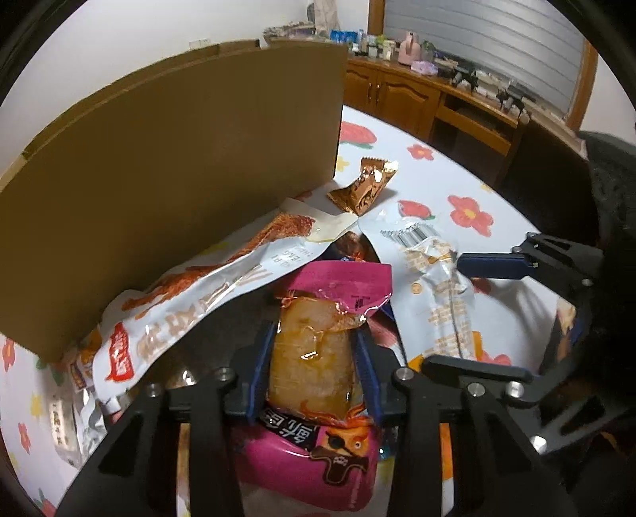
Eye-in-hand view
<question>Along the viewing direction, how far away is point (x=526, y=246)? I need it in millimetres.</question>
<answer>about 126 mm</answer>
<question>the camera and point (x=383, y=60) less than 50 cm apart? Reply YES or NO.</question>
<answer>NO</answer>
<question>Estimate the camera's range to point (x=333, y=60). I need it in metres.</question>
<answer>about 0.112 m</answer>
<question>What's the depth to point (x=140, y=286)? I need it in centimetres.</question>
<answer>about 13.5 cm</answer>
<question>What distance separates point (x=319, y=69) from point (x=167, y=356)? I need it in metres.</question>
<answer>about 0.184 m</answer>
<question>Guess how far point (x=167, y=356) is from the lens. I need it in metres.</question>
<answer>about 0.105 m</answer>
